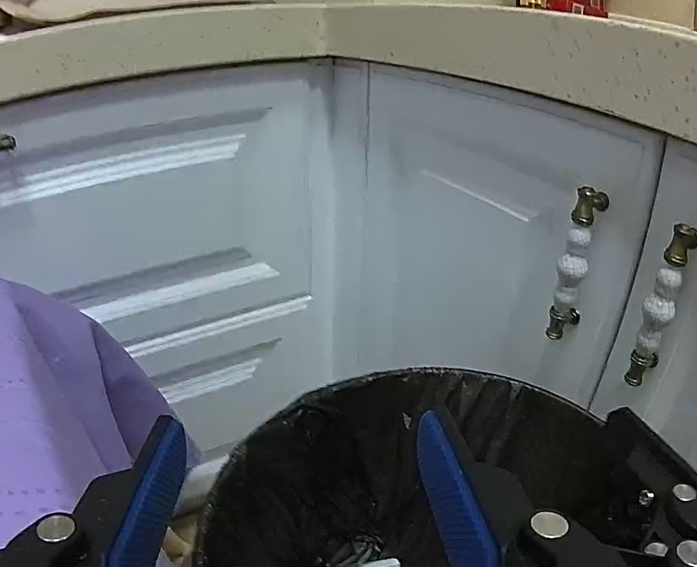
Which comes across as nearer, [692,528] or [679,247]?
[692,528]

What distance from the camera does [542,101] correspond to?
1.148 feet

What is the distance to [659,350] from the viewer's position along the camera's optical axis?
318 millimetres

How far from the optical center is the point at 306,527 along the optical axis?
346 mm

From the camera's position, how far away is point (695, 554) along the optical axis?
0.07 meters

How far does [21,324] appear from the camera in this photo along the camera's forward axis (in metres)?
0.28

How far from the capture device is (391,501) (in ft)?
1.22

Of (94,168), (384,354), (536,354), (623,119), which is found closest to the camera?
(623,119)

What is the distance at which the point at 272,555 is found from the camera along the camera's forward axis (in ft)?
1.03

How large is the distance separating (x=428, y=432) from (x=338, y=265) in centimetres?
57.7

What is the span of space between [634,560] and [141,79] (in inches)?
20.66

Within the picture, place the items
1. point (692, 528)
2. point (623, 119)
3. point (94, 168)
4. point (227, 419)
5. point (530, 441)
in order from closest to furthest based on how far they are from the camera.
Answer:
1. point (692, 528)
2. point (623, 119)
3. point (530, 441)
4. point (94, 168)
5. point (227, 419)

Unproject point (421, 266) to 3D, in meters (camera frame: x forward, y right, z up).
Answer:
(0.541, 0.077, 0.018)

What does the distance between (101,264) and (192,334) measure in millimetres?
157

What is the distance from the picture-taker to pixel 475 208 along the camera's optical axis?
0.45 m

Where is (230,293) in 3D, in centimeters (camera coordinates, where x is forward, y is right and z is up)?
(63.5, -14.6, -1.2)

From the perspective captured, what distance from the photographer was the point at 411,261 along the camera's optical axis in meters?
0.56

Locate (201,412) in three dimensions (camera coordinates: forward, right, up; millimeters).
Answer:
(690, -203, -181)

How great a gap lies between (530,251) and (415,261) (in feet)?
0.54

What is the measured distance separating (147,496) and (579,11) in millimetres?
888

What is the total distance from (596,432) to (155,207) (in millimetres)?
472

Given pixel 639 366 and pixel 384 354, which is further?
pixel 384 354

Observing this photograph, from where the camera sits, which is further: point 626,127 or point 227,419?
point 227,419
